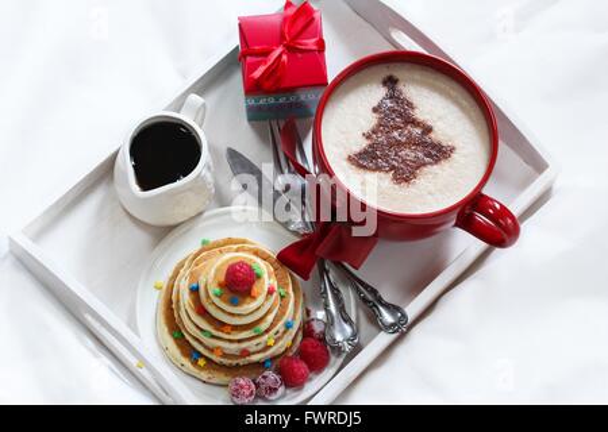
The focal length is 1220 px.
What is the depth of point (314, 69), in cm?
89.4
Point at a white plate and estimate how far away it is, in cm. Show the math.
Position in the image: (185, 247)
Edge pixels: (166, 236), (331, 374)
Apparent span = √((331 - 166)² + (374 - 236)²) = 215 px
Actual span ≈ 15.9 cm
Depth = focal length · actual span / apparent span = 1220 · 15.9 / 215 = 90.2 cm
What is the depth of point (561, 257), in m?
0.896
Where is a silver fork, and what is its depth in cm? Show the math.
Position in the image: (328, 285)
Edge pixels: (272, 123), (347, 350)
Apparent span = √((347 - 272)² + (350 - 123)²) = 239 px
Actual span ≈ 17.2 cm
Depth = focal length · actual span / apparent span = 1220 · 17.2 / 239 = 87.8 cm
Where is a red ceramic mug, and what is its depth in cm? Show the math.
Position in the image: (450, 216)
Edge pixels: (356, 62), (496, 246)
Apparent span = √((496 - 356)² + (246 - 62)²) = 231 px
Actual span ≈ 16.0 cm
Depth = focal length · actual span / apparent span = 1220 · 16.0 / 231 = 84.5 cm
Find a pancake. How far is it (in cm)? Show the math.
Position in the image: (208, 323)
Edge pixels: (158, 332), (301, 296)
Apparent span = √((301 - 158)² + (332 - 296)²) = 147 px
Actual span ≈ 10.5 cm
Depth = focal length · actual span / apparent span = 1220 · 10.5 / 147 = 87.1 cm
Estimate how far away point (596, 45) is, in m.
0.957
